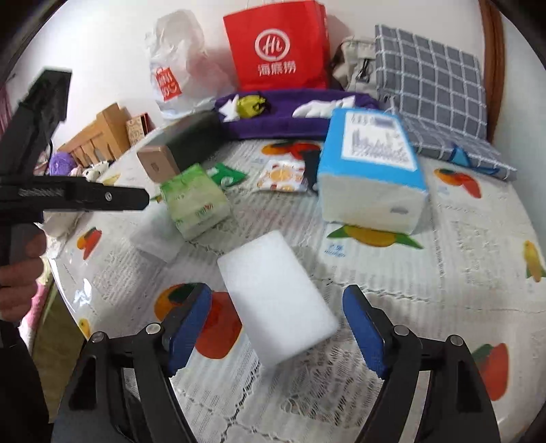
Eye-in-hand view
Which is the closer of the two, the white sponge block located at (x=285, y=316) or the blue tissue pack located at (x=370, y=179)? The white sponge block is the nearer one.
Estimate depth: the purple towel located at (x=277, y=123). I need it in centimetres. Depth: 28.0 centimetres.
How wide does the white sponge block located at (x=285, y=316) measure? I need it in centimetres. I'd estimate 4.9 centimetres.
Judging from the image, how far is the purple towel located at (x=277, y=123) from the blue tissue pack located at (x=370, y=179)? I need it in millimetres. Close to 199 millimetres.
